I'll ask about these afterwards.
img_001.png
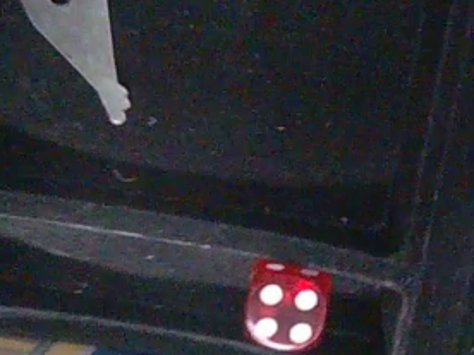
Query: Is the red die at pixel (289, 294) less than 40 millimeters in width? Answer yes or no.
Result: yes
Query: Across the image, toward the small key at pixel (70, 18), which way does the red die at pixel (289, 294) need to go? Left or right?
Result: left
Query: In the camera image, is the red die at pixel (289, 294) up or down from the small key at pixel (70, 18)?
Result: down
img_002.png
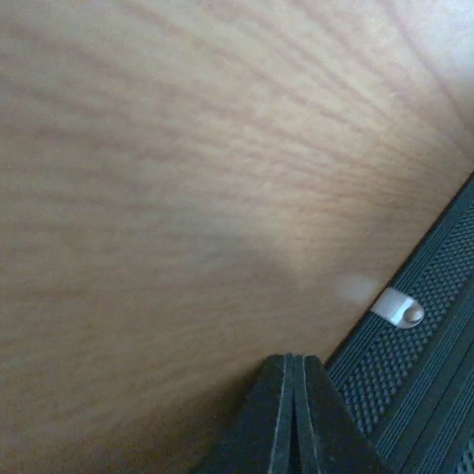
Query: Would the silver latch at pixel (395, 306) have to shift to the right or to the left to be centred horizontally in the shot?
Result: left
